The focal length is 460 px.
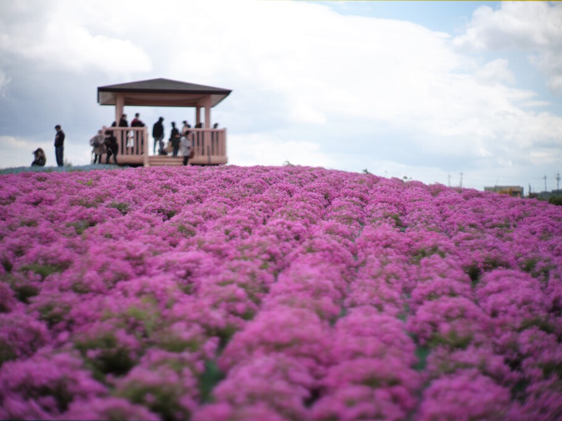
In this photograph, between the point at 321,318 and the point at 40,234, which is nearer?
the point at 321,318

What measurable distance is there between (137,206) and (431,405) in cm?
1038

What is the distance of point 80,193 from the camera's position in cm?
1461

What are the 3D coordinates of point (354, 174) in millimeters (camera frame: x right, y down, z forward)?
(3343, -1652, 21197)

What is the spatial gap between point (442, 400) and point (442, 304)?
2602mm

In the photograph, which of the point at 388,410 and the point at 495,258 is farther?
the point at 495,258

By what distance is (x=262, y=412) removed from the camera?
15.7 feet

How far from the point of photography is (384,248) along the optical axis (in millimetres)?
10997

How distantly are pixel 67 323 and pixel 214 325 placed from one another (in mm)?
2516

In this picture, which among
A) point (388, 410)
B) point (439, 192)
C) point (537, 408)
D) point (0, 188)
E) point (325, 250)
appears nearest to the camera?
point (388, 410)

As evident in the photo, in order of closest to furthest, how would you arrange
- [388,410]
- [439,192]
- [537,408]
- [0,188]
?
[388,410] < [537,408] < [0,188] < [439,192]

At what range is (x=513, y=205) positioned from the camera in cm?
1673

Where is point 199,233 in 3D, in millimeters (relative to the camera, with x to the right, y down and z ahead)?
(-1919, 547, 10870)

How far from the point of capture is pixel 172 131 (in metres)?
28.0

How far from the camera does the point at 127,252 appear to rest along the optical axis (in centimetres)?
935

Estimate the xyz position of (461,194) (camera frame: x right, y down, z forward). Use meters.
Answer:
(7.21, -0.65, 18.59)

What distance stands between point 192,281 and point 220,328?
180cm

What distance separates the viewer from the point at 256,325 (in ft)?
20.7

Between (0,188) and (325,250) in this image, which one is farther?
(0,188)

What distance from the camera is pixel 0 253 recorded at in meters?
9.72

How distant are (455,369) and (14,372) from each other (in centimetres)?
595

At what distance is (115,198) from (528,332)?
37.4 ft

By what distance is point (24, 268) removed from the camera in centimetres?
911
